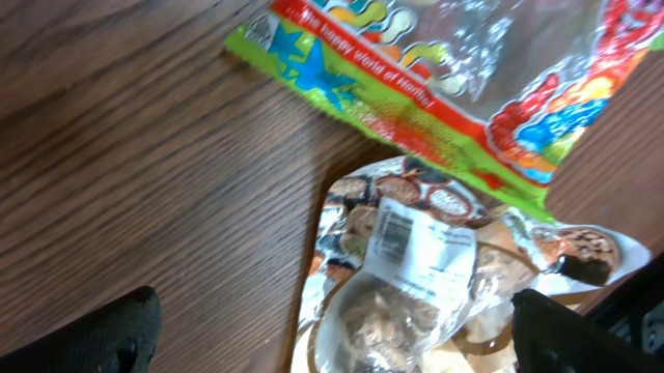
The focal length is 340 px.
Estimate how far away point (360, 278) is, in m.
0.169
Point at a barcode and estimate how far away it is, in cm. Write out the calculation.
Location: (397, 229)
Endpoints: (390, 260), (400, 215)
Apparent span = sqrt((400 - 390)^2 + (260 - 215)^2) = 46 px
Actual span ≈ 2.1 cm
Distance = focal length * actual span / apparent span = 340 * 2.1 / 46 = 15.5 cm
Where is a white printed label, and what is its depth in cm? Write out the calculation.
Location: (422, 250)
Endpoints: (372, 236), (471, 274)
Apparent span = sqrt((471 - 372)^2 + (274 - 236)^2) = 106 px
Actual span ≈ 4.7 cm
Distance = focal length * actual span / apparent span = 340 * 4.7 / 106 = 15.1 cm
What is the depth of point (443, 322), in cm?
15.8
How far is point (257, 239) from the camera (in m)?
0.159
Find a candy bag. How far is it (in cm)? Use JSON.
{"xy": [475, 81], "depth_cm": 10.6}
